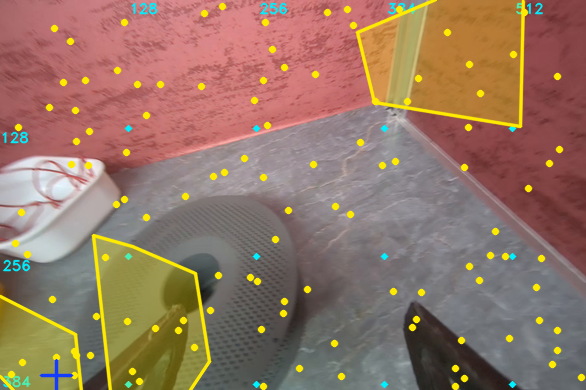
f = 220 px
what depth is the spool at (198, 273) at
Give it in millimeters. About 238 millimetres.
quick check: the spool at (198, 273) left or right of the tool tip Left, as far as I can tell.
